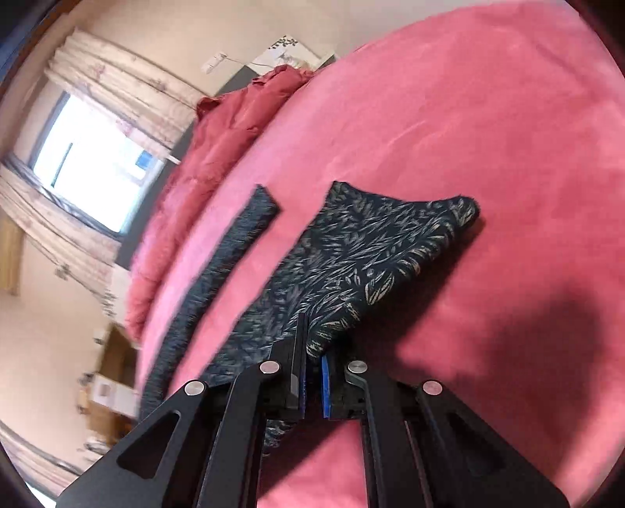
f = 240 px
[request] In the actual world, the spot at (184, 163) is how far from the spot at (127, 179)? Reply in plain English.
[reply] approx 66.9 centimeters
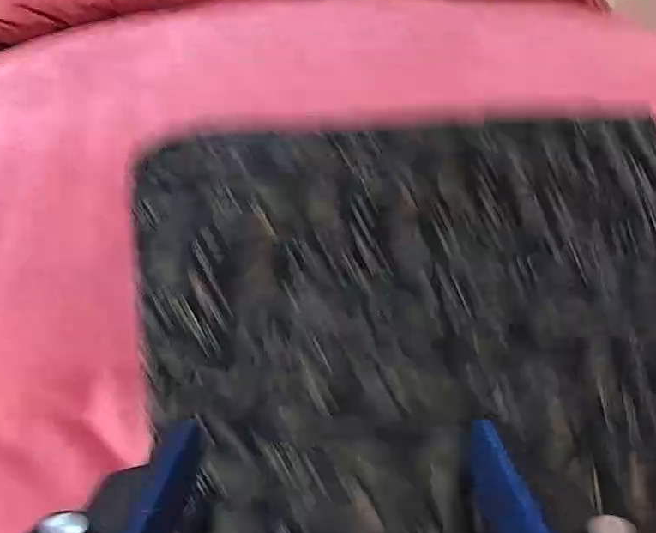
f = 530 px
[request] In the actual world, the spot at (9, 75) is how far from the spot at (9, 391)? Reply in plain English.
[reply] approx 63.6 centimeters
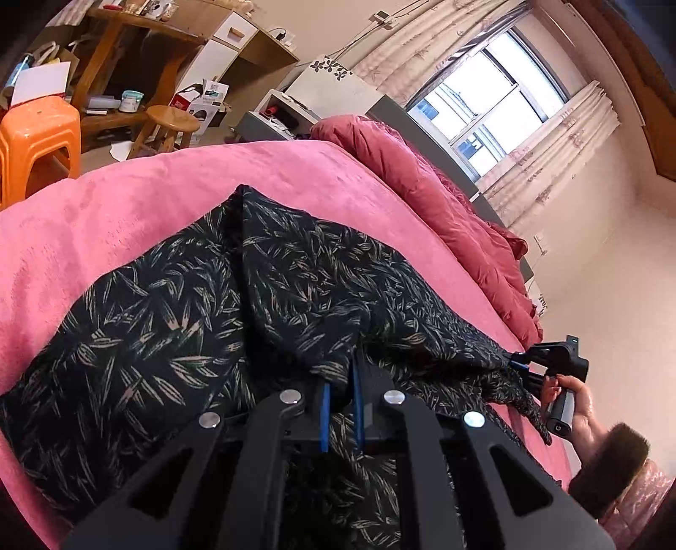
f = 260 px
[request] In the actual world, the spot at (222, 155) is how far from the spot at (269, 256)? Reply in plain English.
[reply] approx 15.4 centimeters
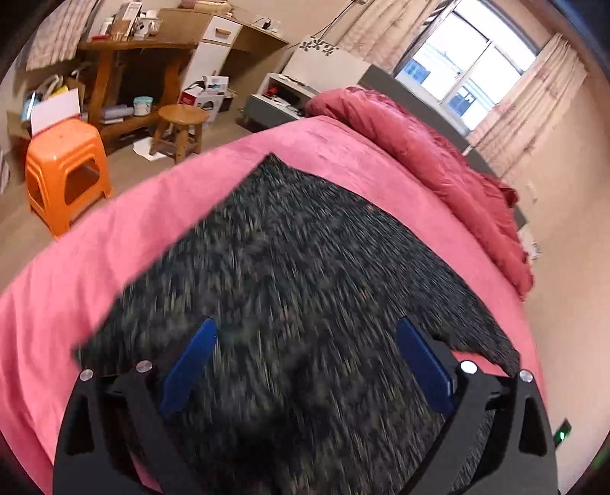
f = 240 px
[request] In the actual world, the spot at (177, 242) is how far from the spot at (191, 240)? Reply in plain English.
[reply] approx 1.2 centimeters
